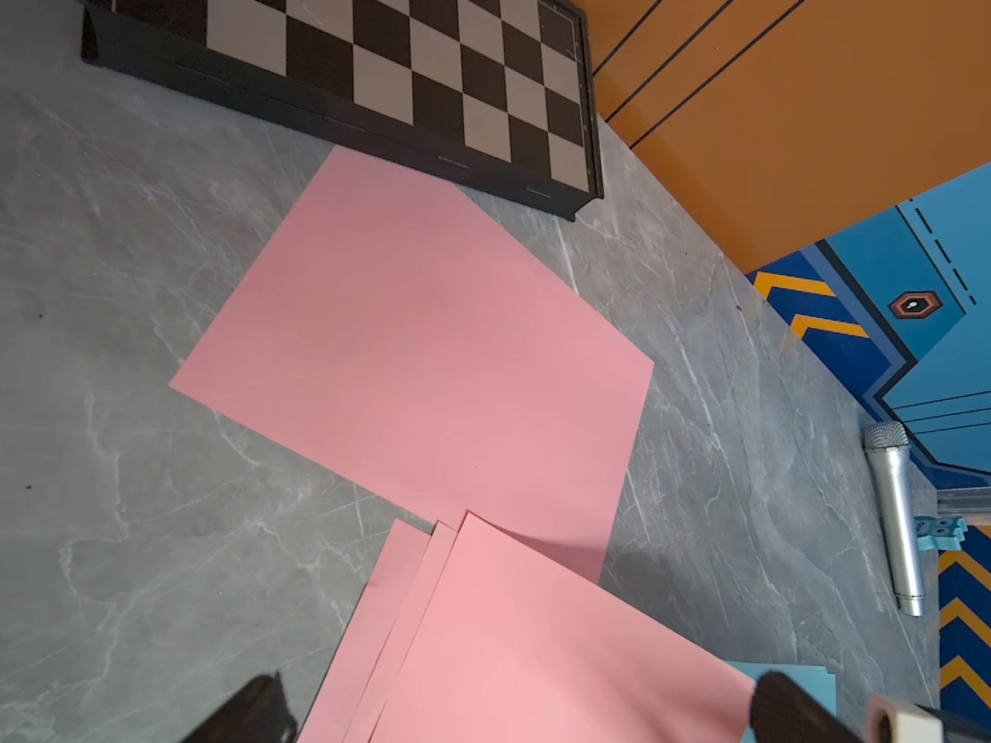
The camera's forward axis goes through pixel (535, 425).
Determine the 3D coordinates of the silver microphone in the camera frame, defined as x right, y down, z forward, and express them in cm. (47.0, 2.2, 63.4)
